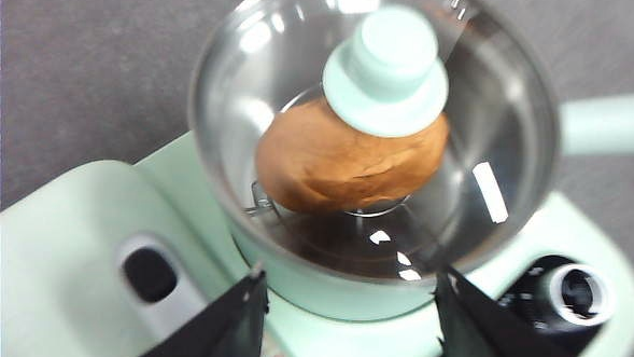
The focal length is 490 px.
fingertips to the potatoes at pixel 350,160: 8 cm
